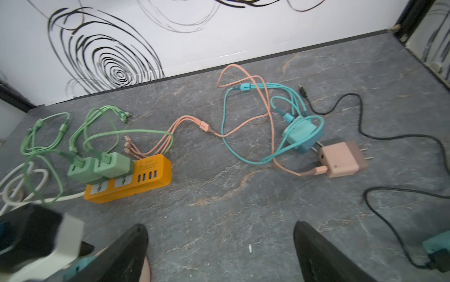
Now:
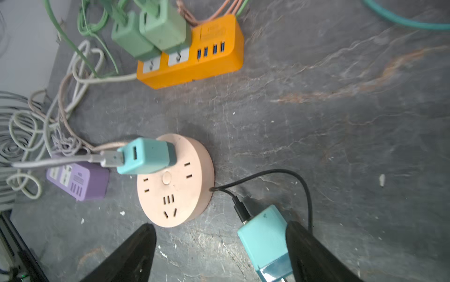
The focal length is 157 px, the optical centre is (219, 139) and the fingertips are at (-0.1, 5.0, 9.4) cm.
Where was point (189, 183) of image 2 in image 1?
out of view
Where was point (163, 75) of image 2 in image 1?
[109, 194]
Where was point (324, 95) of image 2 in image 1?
[217, 198]
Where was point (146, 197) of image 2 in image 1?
out of view
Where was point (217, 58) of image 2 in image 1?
[151, 181]
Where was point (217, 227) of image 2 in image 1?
out of view
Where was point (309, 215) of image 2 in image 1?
out of view
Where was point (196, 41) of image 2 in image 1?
[137, 169]
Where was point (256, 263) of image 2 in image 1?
out of view
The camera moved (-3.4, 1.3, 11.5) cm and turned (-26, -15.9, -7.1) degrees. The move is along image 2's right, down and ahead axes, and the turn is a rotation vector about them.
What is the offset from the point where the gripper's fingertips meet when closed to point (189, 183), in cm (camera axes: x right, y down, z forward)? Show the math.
In image 1: out of view, so can't triangulate
Estimated depth ≈ 17.0 cm
Right of the camera ≈ -3.3 cm
Down from the camera ≈ 4.4 cm
Offset = (right, down, depth) - fingertips = (-3.3, 4.4, 17.0) - (-0.1, 5.0, 9.4) = (-3.2, -0.6, 7.6) cm
Between the fingers? no
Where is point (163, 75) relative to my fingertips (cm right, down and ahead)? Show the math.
In image 1: (109, 194)
Lens distortion: small, but non-square pixels can throw off triangulation
Estimated depth ≈ 21.9 cm
Right of the camera ≈ -7.8 cm
Down from the camera ≈ -8.4 cm
Offset = (right, down, depth) - fingertips = (-7.8, -8.4, 21.9) - (-0.1, 5.0, 9.4) = (-7.7, -13.4, 12.5) cm
Between the fingers? no
